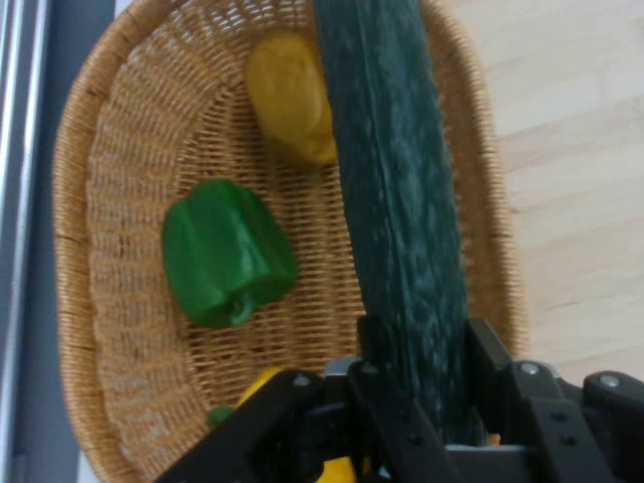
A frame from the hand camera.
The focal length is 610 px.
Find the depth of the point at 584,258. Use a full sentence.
The camera is separated from the point at 584,258 by 36.8 centimeters.
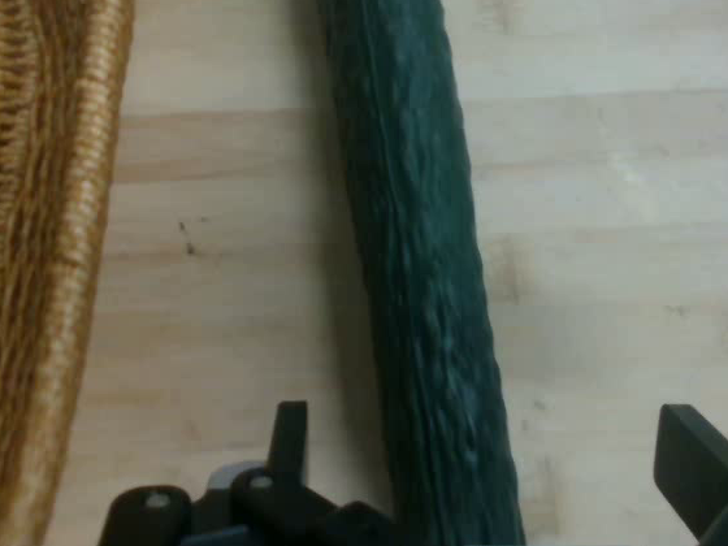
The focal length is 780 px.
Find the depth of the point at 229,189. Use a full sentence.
The camera is separated from the point at 229,189 by 26.3 centimeters.
